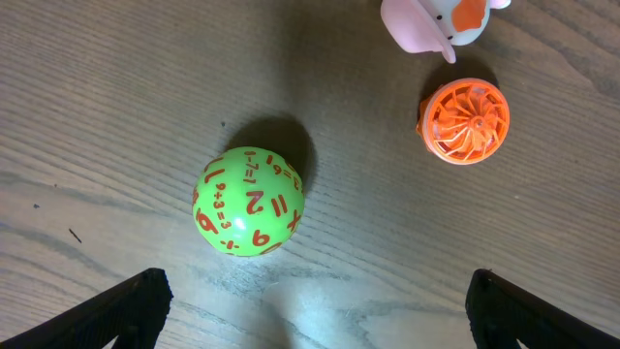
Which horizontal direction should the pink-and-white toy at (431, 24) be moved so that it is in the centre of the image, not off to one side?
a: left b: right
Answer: a
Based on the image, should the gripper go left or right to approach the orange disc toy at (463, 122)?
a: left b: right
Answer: b
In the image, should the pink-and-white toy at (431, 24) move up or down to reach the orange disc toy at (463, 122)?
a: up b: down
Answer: b
